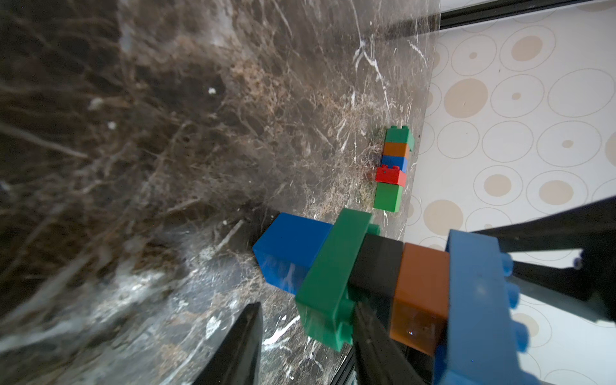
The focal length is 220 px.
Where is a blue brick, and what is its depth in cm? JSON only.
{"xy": [285, 250], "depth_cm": 12.2}
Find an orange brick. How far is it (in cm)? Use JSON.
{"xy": [420, 309], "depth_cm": 8.5}
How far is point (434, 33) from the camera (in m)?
0.559
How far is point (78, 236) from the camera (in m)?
0.066
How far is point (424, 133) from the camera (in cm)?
70.0
